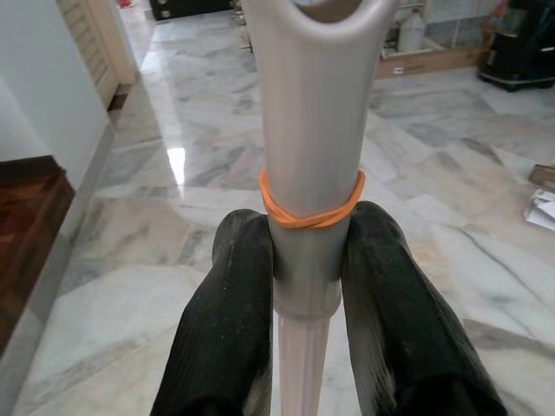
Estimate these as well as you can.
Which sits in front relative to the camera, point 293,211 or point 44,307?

point 293,211

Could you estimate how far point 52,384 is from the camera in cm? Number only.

83.1

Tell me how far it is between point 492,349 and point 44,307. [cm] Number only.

114.4

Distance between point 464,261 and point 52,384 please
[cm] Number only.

110.6

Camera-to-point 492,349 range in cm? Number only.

82.7

